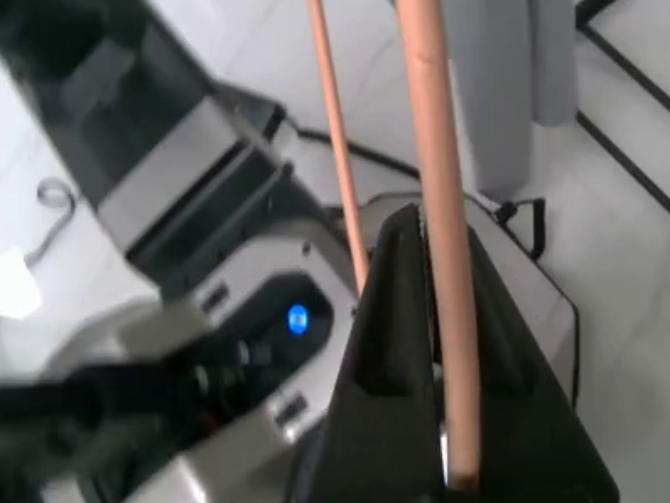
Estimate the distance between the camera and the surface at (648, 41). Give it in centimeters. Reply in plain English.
In this image, the depth of the surface at (648, 41) is roughly 105.1cm.
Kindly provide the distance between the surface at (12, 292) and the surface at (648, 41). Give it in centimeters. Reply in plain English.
The segment joining the surface at (12, 292) and the surface at (648, 41) has a length of 157.8cm.
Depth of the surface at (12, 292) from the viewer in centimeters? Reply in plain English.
The camera depth at the surface at (12, 292) is 140.8cm.
